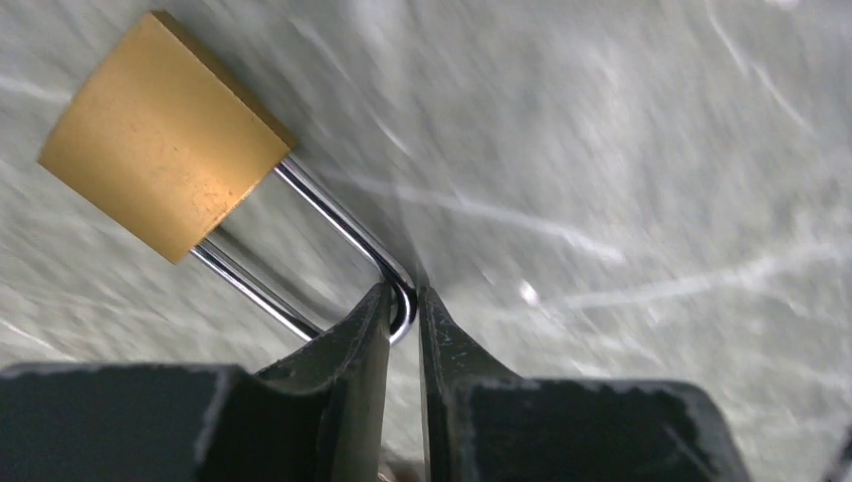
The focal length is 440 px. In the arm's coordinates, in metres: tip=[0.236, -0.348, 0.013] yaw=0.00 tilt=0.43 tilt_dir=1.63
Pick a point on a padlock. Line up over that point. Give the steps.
Padlock: at (166, 135)
Spot straight below the gripper: (407, 291)
Offset right in the picture ≈ -0.058 m
Offset up in the picture ≈ 0.059 m
Picture right, in the arm's axes = (cos(yaw), sin(yaw)) = (cos(0.00), sin(0.00)) = (1.000, 0.000)
Picture up, in the arm's axes = (-sin(yaw), cos(yaw)) = (0.000, 1.000)
Move = offset right × picture right + offset up × picture up = -0.058 × (1.000, 0.000) + 0.059 × (0.000, 1.000) = (-0.058, 0.059) m
Target = tip + move = (0.236, -0.348) + (-0.058, 0.059) = (0.178, -0.289) m
Distance to move = √((-0.058)² + 0.059²) = 0.083 m
Lined up already (within 0.02 m)? 0.083 ≥ 0.02, so no
